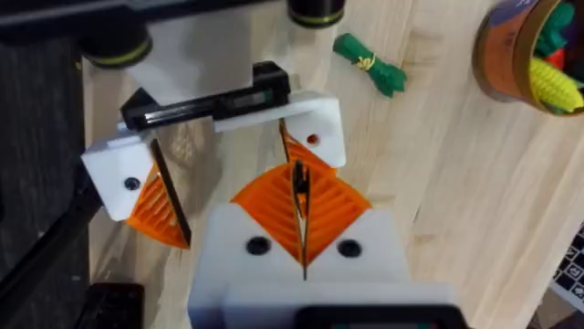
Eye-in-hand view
* **distance from the surface at (279,26) to the surface at (170,179):** 219 millimeters.
* **depth at the surface at (279,26):** 372 millimeters.
* **deeper object, the surface at (352,68) vs the surface at (165,285):** The surface at (165,285).
